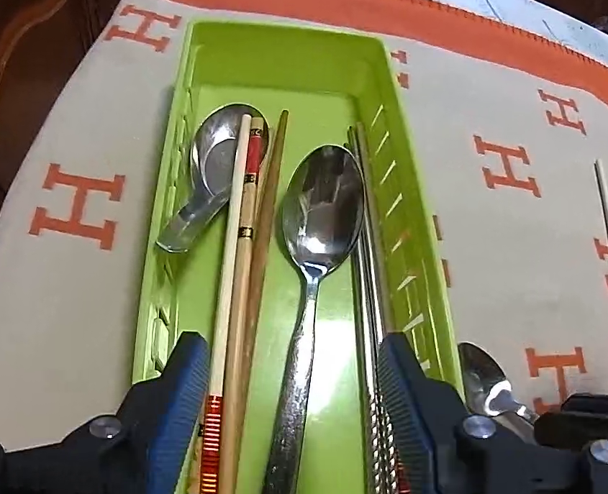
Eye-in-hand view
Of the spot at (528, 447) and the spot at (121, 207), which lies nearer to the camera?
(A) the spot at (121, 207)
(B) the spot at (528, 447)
(B)
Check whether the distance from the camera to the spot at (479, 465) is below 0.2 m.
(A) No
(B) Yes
(B)
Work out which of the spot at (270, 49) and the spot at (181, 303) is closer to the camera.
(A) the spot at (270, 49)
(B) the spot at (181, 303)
(B)
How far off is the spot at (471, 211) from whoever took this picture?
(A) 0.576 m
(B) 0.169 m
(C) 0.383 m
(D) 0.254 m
(D)
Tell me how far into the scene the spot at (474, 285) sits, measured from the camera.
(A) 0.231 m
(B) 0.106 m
(A)
